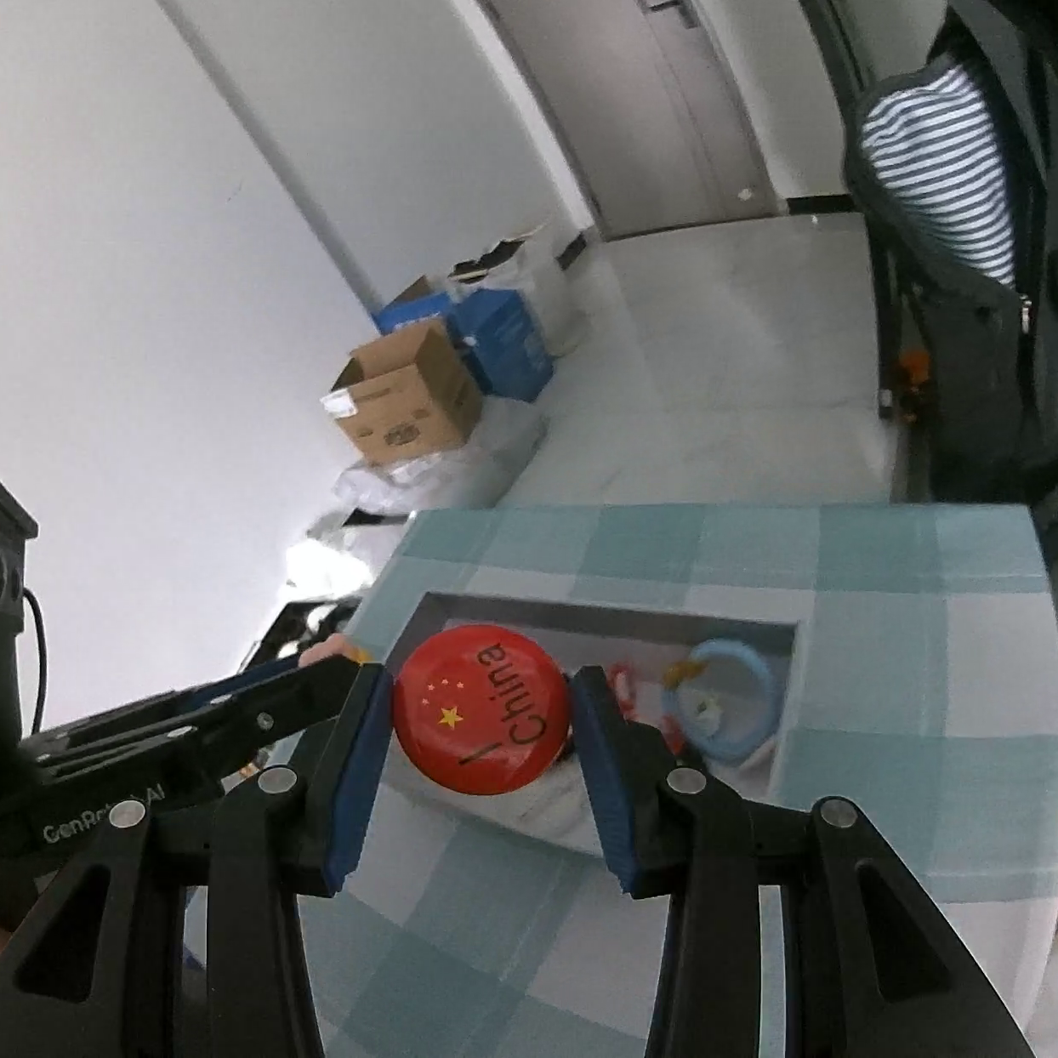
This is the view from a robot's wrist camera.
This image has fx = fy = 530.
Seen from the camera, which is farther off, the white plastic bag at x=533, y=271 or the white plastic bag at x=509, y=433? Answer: The white plastic bag at x=533, y=271
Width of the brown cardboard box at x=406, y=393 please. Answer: 29.8 centimetres
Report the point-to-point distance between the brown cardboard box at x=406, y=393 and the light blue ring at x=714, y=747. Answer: 92.9 centimetres
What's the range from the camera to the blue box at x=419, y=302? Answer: 113.4 centimetres
